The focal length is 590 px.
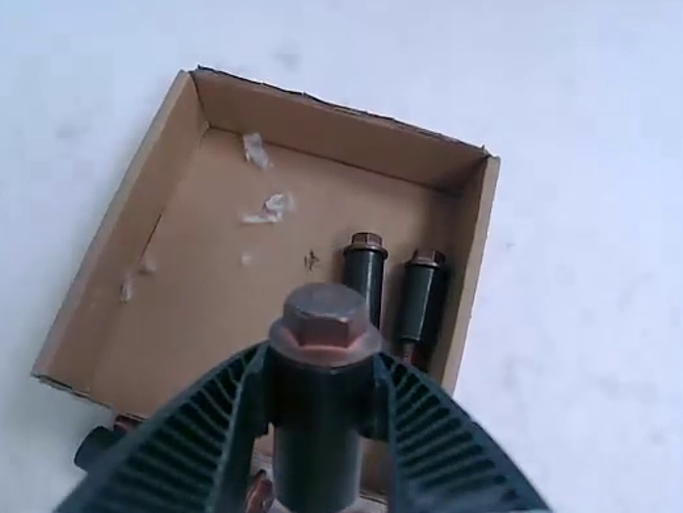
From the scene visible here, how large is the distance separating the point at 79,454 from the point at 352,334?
0.19m

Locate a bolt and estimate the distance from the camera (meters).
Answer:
(322, 322), 0.116 meters

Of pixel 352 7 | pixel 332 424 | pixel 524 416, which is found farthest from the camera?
pixel 352 7

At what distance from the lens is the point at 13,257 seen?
30.1 centimetres

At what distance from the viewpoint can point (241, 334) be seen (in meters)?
0.29

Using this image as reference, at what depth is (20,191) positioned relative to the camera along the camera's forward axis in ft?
1.04

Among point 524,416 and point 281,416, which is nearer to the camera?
point 281,416

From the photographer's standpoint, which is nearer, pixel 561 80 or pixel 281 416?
pixel 281 416

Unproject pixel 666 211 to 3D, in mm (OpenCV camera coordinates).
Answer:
(179, -25, 331)

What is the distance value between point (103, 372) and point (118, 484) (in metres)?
0.20

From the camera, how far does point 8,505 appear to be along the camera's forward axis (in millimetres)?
252

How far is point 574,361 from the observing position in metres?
0.29

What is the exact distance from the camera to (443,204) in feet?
1.06

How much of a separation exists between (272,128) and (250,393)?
22.7 cm

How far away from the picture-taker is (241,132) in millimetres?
331

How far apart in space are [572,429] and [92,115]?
0.990 ft

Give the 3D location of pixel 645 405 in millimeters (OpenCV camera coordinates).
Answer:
(143, 70, 282)

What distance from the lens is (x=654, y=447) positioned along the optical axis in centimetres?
27.4
